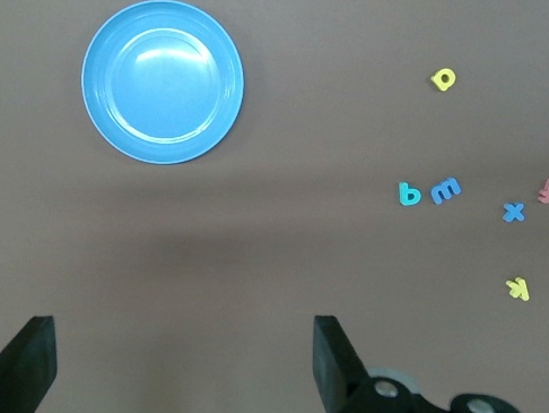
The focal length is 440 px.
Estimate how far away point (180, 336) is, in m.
0.613
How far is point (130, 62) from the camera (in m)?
0.546
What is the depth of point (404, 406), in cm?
9.8
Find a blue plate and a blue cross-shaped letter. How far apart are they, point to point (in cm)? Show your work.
Blue plate: pixel (163, 69), depth ≈ 54.9 cm
Blue cross-shaped letter: pixel (515, 211), depth ≈ 58.3 cm
Offset in the image plane ≈ 50.3 cm
Depth offset = 58.3 - 54.9 = 3.4 cm
Total distance = sqrt(offset in the image plane^2 + depth offset^2) = sqrt(50.3^2 + 3.4^2) = 50.4 cm
